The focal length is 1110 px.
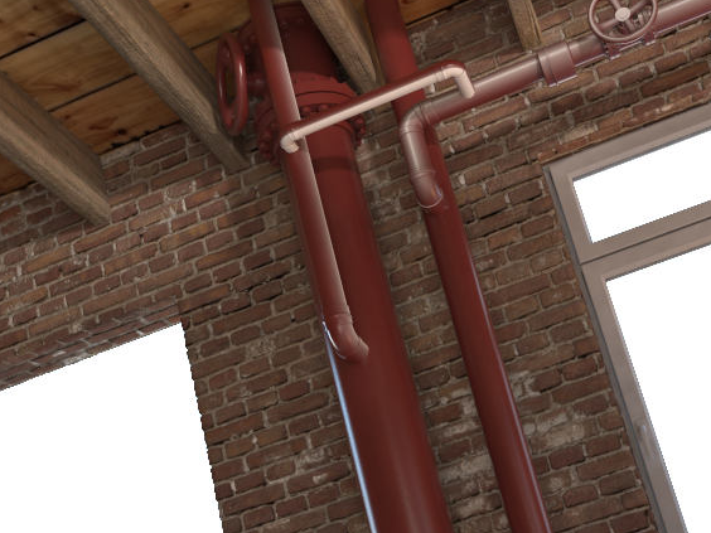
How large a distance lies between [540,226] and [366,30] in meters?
0.99

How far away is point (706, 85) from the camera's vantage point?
148 inches

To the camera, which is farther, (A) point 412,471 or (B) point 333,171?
(B) point 333,171

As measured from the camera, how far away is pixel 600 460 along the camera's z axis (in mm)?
3425

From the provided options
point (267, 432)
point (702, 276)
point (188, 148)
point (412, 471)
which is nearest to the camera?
point (412, 471)

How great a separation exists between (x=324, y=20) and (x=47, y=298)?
157cm

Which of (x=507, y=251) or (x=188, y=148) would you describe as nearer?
(x=507, y=251)

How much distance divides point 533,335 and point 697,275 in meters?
0.57

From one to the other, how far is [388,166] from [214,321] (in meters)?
0.84

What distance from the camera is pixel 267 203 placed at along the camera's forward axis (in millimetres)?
4205

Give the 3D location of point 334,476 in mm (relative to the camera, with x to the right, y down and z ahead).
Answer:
(-70, 709, 3721)

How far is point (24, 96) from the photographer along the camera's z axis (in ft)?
13.6

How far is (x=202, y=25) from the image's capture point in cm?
405

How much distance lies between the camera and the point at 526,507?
3208mm

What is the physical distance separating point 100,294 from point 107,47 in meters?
0.90

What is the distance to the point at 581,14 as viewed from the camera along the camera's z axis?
13.2 feet

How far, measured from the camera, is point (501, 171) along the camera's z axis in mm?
3919

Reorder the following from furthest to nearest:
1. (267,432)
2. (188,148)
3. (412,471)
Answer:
(188,148) → (267,432) → (412,471)

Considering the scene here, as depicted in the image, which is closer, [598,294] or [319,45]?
[598,294]

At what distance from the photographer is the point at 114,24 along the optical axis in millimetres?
3568

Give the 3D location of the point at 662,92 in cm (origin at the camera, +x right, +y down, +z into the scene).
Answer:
(103, -58, 381)

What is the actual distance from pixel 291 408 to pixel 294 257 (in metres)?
0.57

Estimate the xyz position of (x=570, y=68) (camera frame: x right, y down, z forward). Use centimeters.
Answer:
(66, -61, 352)
